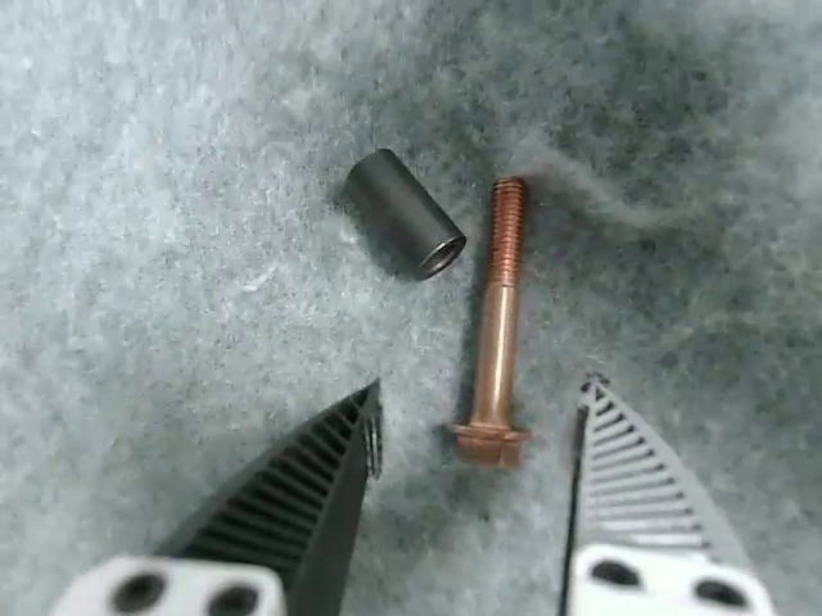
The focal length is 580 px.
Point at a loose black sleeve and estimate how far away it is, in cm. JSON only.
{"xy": [407, 231], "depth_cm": 15.1}
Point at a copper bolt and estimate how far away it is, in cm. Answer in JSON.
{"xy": [497, 322], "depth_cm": 14.8}
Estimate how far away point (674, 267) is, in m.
0.143
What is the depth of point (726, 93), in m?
0.143
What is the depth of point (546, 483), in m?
0.148
